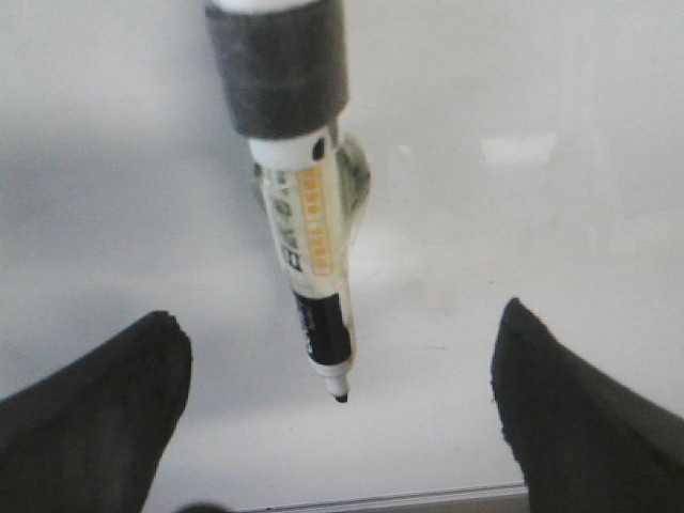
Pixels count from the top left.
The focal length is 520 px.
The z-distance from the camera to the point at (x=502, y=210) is 15.2 cm.
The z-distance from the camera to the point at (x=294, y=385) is 21.3 cm.
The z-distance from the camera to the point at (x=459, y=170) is 14.0 cm.
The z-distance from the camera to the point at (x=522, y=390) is 10.2 cm.
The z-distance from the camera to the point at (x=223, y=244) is 15.4 cm.
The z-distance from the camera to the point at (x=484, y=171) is 14.1 cm.
